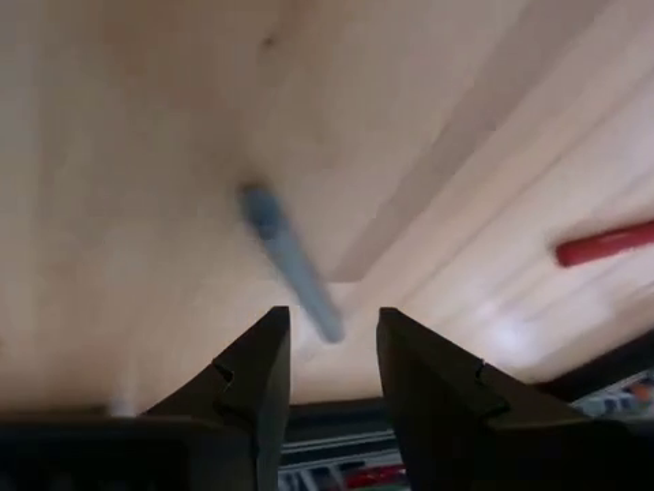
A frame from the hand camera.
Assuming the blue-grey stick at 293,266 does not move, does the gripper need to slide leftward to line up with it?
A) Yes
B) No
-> A
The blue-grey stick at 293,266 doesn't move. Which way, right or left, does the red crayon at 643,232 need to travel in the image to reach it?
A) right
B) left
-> B
